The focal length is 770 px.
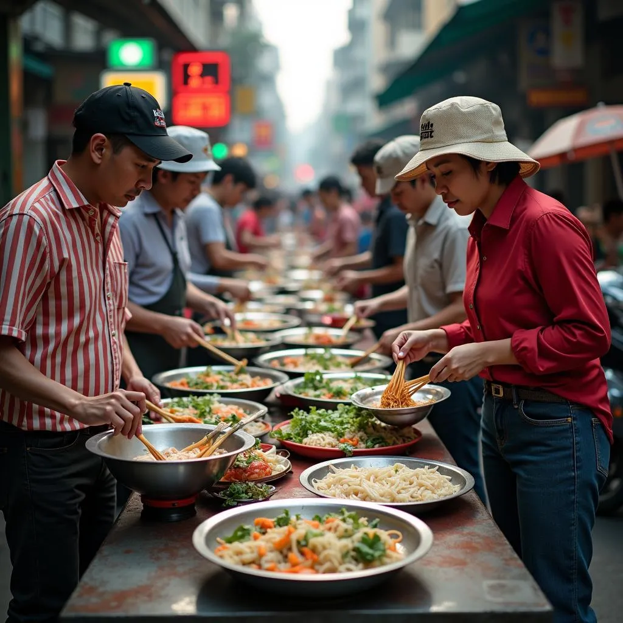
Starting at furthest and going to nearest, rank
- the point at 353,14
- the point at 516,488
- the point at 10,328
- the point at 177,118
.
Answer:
the point at 353,14
the point at 177,118
the point at 516,488
the point at 10,328

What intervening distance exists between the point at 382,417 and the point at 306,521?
111cm

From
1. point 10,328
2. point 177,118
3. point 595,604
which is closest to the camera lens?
point 10,328

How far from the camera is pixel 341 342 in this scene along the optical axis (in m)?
5.64

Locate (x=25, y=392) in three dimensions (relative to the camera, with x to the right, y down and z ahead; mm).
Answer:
(-971, 273, 2607)

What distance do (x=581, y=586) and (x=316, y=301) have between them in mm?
6033

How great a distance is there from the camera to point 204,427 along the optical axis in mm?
2936

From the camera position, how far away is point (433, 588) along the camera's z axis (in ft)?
6.76

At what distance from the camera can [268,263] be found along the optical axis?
8.55 metres

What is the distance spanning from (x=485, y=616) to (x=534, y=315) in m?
1.20

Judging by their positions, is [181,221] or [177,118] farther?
[177,118]

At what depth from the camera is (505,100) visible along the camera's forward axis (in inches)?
629

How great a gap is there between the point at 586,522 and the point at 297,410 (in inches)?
55.1

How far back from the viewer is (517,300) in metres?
2.80

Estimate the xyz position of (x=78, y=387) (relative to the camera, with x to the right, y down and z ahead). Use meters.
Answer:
(-0.87, 0.28, 2.87)

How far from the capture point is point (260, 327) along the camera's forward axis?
6414mm

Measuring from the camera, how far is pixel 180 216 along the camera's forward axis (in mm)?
4910

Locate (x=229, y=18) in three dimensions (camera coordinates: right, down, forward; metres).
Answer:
(-5.33, -19.07, 50.06)

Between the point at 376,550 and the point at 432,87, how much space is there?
20844 millimetres

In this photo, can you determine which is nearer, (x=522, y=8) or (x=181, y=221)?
(x=181, y=221)

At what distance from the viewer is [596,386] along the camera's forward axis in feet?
9.30

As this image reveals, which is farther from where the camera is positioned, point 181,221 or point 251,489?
point 181,221

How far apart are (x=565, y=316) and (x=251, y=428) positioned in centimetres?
152
